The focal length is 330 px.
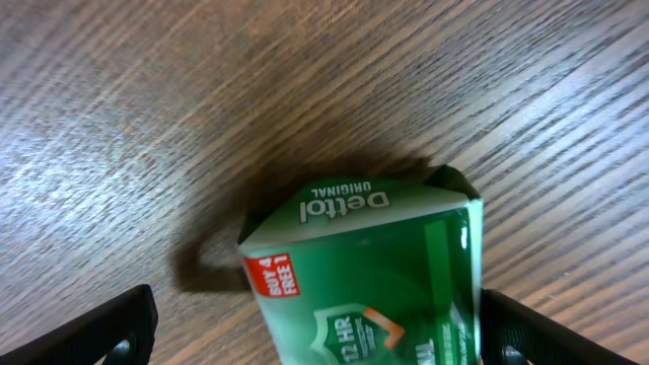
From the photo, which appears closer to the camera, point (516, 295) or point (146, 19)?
point (146, 19)

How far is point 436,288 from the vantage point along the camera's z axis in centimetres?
7.3

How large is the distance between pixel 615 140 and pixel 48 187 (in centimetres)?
15.8

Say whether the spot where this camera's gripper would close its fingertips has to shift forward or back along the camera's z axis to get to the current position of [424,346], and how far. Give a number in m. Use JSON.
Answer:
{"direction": "back", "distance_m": 0.018}

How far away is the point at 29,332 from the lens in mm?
110

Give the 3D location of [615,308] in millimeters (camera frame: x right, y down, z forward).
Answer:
(103, 45, 114)

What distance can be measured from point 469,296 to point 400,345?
0.78 inches

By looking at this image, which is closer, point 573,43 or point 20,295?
point 573,43

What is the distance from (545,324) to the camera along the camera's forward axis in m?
0.069

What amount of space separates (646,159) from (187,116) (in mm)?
128

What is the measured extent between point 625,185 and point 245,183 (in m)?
0.110

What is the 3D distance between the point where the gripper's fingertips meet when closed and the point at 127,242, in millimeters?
60

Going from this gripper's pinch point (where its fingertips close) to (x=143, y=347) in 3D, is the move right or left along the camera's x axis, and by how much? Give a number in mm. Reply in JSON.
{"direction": "left", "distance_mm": 48}

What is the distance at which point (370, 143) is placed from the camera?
0.290ft

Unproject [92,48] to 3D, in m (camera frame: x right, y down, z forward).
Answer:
(-0.054, -0.032, 0.077)

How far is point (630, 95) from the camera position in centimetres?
8.6

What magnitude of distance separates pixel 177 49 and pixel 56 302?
0.092 metres

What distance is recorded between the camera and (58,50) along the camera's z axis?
3.04 inches

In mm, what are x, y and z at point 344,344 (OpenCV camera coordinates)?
(5, 39, 78)

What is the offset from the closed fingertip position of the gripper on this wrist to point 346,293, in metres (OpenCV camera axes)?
(0.006, -0.010, -0.021)

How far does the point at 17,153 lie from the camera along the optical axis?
0.284ft

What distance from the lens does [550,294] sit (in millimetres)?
111

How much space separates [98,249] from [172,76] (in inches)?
2.30

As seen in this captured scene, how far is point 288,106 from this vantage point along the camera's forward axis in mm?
84
